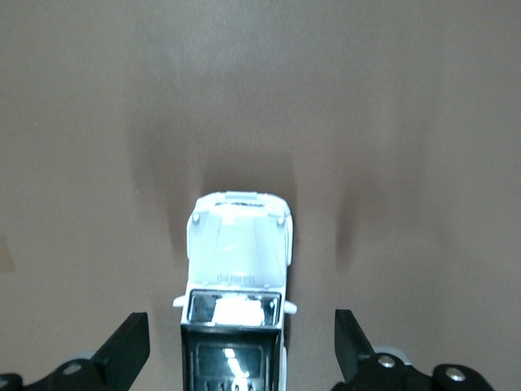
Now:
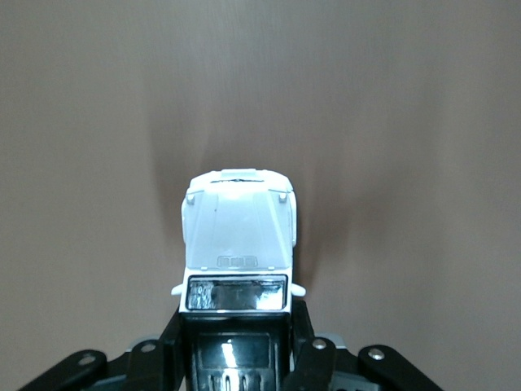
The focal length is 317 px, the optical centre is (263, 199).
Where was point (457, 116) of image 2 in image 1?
[438, 291]
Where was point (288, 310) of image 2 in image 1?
moved
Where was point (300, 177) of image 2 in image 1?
[306, 341]
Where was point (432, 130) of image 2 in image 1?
[417, 302]
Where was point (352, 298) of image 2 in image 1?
out of view
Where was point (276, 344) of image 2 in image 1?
moved
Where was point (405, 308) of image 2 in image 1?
out of view
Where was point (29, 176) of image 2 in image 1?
[78, 345]
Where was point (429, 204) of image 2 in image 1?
[418, 359]
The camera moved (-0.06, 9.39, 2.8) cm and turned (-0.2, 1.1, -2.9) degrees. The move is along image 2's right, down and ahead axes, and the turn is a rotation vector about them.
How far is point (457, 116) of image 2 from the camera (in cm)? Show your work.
In image 1: (438, 291)
Lens distortion: small
Without the rotation = (438, 291) rotated by (0.2, -1.1, 2.9) degrees = (425, 297)
Disparity in y = 297 − 116 = 181 px
Pixels from centre = 297 − 199 = 98 px
Depth = (focal length × move down − pixels from centre × move ahead) ÷ disparity = (317 × 9.39 − 98 × 2.8) ÷ 181 = (2976.63 − 274.4) ÷ 181 = 2702.23 ÷ 181 = 14.9 cm
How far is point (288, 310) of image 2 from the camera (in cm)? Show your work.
In image 1: it moved, so can't triangulate
Estimated depth ≈ 12.5 cm
